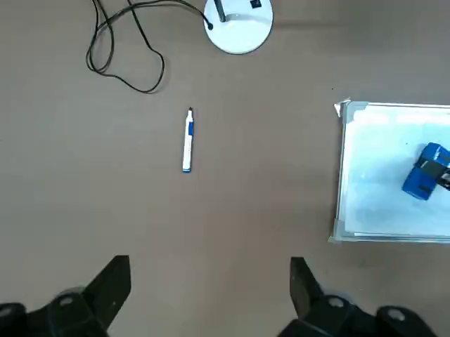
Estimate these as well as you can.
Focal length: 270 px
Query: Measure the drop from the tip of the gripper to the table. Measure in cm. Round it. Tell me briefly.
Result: I'd estimate 43 cm.
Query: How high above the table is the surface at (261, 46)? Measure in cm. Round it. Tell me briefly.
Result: It's 0 cm up.
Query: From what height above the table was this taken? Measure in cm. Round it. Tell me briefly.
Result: The camera is at 58 cm.
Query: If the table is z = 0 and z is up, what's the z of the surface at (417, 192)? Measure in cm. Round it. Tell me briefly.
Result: Its height is 3 cm.
